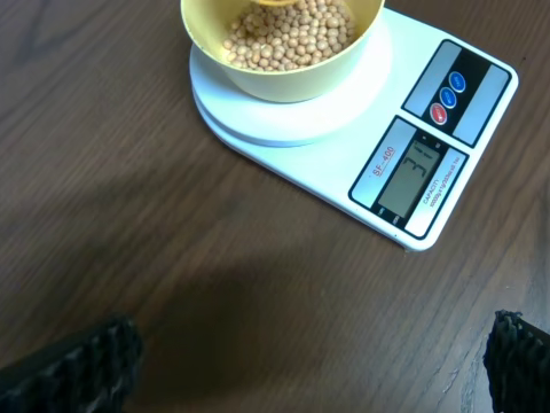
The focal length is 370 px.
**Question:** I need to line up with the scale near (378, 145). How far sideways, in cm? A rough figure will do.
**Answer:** Roughly 4 centimeters right for the scale near (378, 145).

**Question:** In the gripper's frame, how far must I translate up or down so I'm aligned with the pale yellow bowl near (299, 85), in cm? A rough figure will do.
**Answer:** It's 4 centimeters up.

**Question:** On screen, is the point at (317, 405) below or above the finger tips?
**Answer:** The point at (317, 405) appears below the finger tips in the picture.

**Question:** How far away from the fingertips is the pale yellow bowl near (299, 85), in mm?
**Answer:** Roughly 158 millimeters.

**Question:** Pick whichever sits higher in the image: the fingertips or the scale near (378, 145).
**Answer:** In the image, the scale near (378, 145) appears higher than the fingertips.

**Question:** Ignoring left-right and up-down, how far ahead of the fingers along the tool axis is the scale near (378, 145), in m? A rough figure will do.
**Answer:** The scale near (378, 145) is 0.17 meters ahead.

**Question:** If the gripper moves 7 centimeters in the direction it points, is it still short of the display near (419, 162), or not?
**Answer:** Yes

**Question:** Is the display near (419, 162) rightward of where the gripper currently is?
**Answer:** Yes

